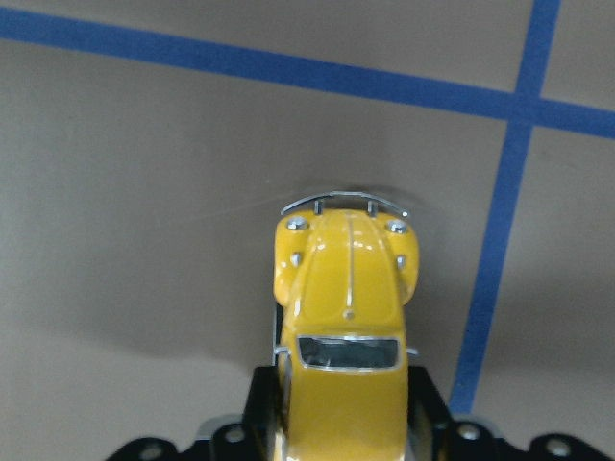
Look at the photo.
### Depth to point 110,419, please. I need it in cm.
17.1

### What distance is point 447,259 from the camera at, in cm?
17.1

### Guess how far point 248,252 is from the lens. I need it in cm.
16.5

